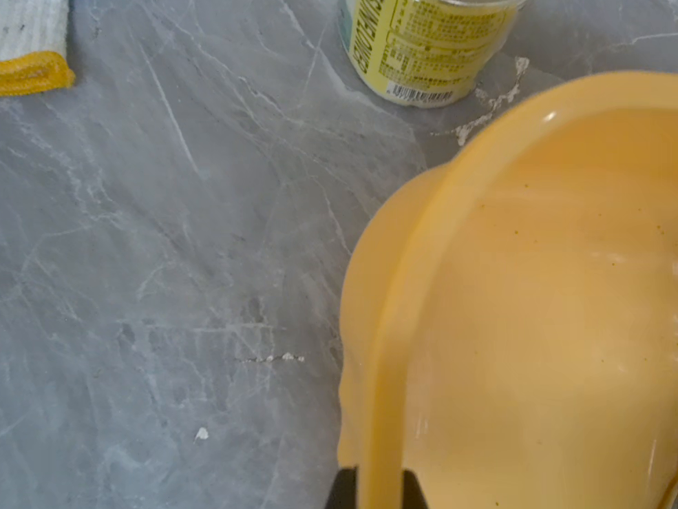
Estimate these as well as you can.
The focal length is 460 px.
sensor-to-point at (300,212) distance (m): 0.20
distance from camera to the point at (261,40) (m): 0.21
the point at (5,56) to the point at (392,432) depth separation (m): 0.12
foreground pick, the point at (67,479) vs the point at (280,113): point at (67,479)
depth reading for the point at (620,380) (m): 0.18
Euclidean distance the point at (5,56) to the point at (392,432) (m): 0.21
